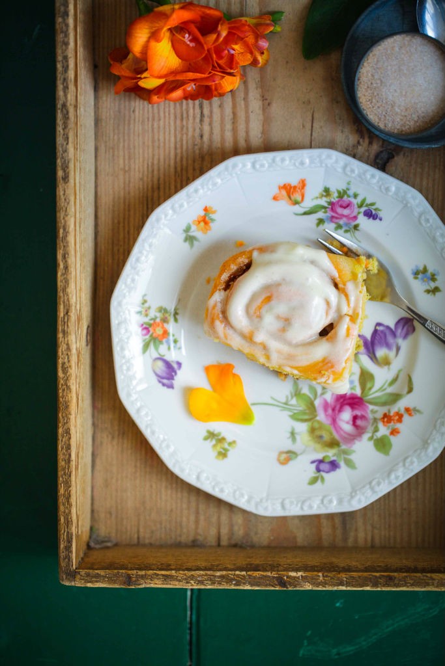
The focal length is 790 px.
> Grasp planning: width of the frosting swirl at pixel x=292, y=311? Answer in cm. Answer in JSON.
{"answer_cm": 7.7}
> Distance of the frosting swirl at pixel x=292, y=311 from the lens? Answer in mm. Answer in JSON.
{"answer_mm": 407}
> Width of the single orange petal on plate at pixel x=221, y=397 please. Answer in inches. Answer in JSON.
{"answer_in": 1.3}
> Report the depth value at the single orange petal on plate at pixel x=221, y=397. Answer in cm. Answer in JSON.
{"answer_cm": 44.0}
